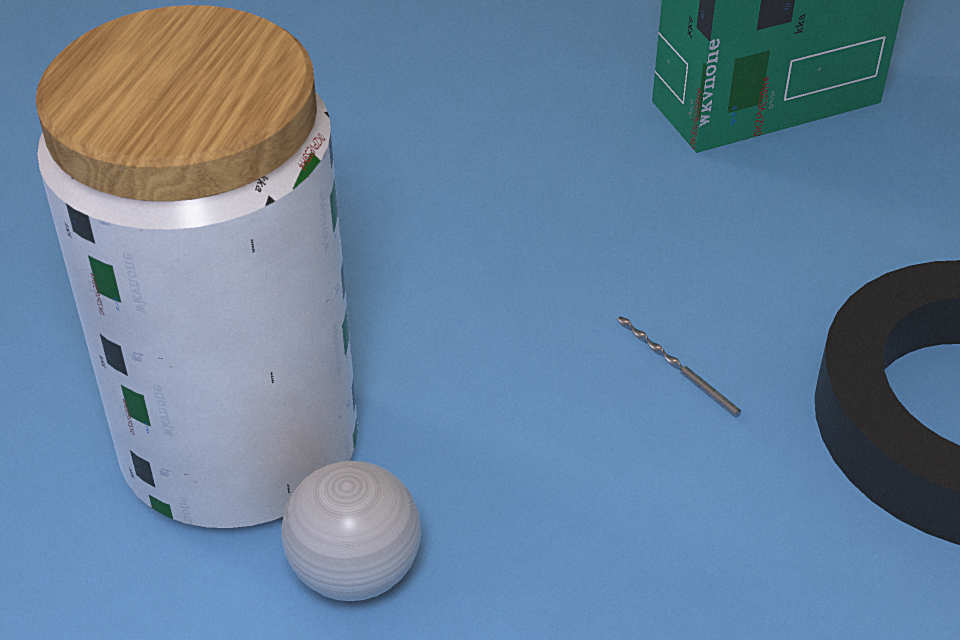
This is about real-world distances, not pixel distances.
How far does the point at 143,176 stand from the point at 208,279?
0.036m

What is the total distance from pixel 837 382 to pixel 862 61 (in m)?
0.191

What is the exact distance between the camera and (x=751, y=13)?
579 millimetres

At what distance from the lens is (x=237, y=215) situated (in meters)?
0.386

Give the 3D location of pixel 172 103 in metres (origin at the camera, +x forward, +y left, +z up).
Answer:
(0.388, 0.082, 0.058)

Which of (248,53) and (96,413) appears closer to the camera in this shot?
(248,53)

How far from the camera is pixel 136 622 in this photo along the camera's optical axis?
1.482 ft

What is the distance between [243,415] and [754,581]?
0.553ft

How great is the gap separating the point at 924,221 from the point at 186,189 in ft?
1.084

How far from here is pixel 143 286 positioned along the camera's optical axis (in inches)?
15.66

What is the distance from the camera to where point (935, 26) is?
0.690 metres

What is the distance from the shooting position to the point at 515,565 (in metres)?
0.467

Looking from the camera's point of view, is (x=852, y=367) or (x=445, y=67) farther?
(x=445, y=67)

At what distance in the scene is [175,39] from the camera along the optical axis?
410 mm

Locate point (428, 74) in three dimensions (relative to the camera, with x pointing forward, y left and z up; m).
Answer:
(0.663, 0.023, 0.111)

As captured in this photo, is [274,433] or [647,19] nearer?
[274,433]

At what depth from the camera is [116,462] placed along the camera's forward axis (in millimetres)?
498
